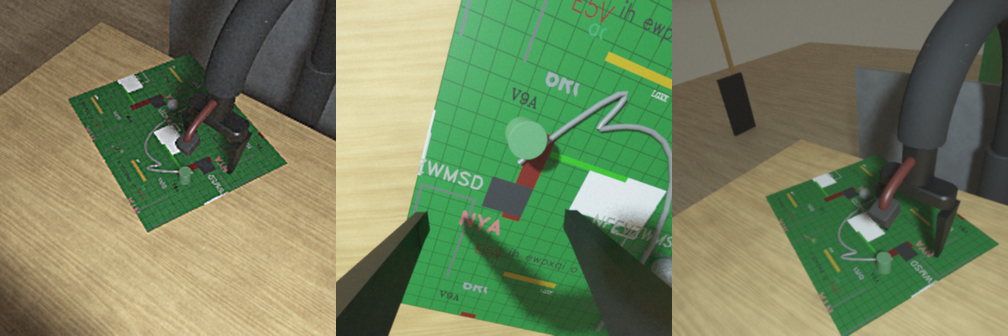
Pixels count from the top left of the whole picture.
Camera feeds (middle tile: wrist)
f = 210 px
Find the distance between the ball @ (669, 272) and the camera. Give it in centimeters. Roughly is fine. 20 cm
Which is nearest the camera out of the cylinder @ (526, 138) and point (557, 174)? The cylinder @ (526, 138)
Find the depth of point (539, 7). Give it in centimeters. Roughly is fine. 14 cm
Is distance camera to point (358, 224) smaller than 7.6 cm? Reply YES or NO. NO
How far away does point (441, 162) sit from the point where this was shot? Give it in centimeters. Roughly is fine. 17 cm
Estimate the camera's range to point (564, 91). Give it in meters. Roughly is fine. 0.16 m
